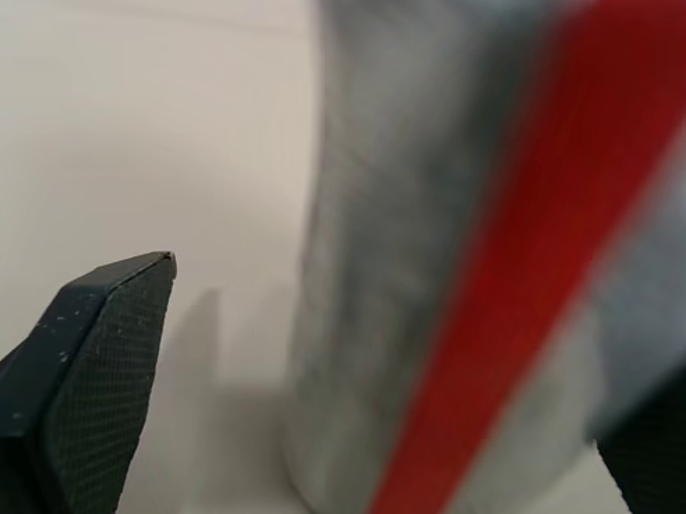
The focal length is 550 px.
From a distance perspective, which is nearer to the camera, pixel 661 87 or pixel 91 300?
pixel 661 87

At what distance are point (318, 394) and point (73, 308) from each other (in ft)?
0.109

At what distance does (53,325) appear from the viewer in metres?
0.066

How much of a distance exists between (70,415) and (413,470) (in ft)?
0.135

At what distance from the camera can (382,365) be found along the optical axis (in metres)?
0.063

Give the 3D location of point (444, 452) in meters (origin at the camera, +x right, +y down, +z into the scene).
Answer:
(0.012, 0.023, 0.067)

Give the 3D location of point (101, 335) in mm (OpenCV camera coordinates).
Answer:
(-30, 10, 67)

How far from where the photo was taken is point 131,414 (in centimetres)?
7.7

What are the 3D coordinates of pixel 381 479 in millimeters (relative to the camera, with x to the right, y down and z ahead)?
(5, 29, 72)

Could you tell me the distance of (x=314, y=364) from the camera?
0.240 feet

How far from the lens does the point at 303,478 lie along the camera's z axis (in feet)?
0.294

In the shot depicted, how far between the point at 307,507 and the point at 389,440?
0.113 feet

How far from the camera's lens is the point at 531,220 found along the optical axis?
0.178 ft

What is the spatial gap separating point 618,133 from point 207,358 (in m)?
0.087

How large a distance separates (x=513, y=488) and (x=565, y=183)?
0.043 meters

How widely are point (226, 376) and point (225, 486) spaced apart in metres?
0.021

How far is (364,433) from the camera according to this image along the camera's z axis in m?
0.069

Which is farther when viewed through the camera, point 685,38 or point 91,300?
point 91,300

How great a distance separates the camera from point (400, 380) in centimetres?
6.2

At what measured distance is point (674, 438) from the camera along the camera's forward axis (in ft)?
0.230
